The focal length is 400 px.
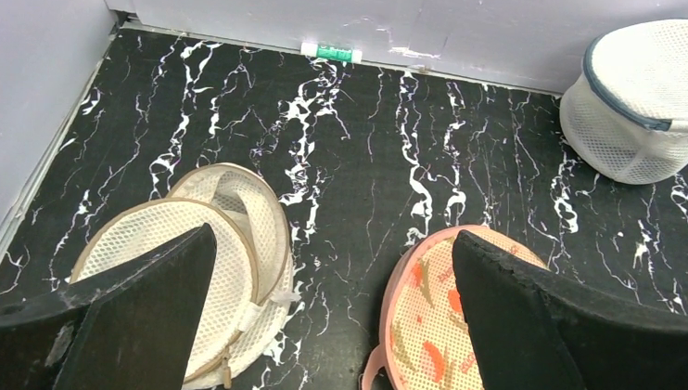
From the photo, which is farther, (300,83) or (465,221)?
(300,83)

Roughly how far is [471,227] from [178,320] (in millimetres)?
325

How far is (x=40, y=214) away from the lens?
1.252ft

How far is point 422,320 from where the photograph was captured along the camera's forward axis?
0.338 m

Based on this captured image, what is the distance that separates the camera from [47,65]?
430mm

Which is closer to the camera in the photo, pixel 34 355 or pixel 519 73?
pixel 34 355

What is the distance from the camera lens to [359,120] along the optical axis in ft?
1.575

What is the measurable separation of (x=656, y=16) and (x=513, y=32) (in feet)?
0.511

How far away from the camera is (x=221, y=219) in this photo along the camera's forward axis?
37.2cm

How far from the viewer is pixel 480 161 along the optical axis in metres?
0.474

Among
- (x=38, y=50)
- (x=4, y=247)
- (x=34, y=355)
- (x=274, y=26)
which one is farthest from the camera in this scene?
(x=274, y=26)

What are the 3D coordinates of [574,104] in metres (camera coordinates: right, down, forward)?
(0.275, -0.108, 0.478)

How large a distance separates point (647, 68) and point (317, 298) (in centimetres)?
41.7

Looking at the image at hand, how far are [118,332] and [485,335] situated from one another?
3.74 inches

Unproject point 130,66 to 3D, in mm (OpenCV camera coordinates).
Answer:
(-259, -156, 475)

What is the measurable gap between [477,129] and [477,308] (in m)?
0.411

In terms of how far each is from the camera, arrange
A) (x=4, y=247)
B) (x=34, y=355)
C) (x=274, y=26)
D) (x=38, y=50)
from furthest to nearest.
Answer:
(x=274, y=26), (x=38, y=50), (x=4, y=247), (x=34, y=355)

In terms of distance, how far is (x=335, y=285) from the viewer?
387mm

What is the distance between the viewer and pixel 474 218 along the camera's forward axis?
43.8 centimetres

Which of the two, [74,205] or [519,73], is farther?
[519,73]

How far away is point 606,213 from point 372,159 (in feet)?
0.909

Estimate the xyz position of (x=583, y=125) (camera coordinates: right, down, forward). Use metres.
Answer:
(0.281, -0.081, 0.469)

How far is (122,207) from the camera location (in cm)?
39.5
